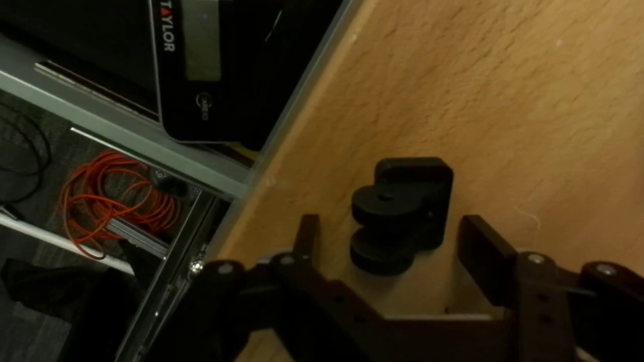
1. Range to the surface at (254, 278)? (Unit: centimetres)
11.8
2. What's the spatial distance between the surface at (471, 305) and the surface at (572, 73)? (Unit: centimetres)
11.8
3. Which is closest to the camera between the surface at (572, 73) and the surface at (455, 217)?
surface at (572, 73)
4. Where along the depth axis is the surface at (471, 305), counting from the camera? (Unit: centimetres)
19.1
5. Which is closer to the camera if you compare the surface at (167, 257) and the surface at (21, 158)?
surface at (167, 257)
